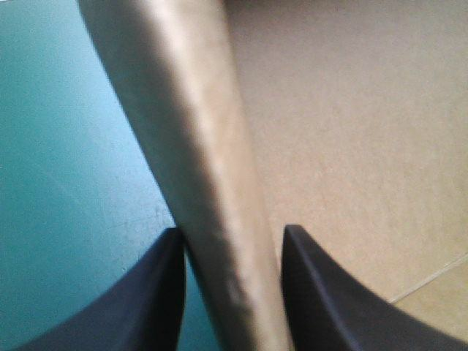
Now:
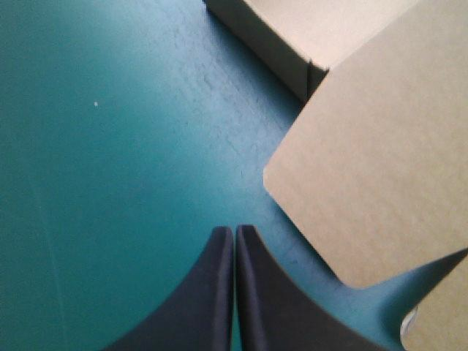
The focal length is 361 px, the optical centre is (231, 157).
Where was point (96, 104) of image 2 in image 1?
out of view
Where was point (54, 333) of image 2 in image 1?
out of view
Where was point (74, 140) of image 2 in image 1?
out of view
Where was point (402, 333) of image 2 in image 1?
out of view
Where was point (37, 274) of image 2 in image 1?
out of view
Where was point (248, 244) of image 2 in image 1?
on the gripper
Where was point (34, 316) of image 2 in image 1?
out of view
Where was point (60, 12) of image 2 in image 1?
out of view
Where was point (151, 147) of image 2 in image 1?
out of view
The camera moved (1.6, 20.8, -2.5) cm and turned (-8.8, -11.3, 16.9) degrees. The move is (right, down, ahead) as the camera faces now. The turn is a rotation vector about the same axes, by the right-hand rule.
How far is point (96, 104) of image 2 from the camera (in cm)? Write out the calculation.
Same point in image 1: out of view, so can't triangulate
Depth ≈ 41.3 cm
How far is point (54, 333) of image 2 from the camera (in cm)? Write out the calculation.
Same point in image 1: out of view, so can't triangulate
Depth ≈ 35.2 cm
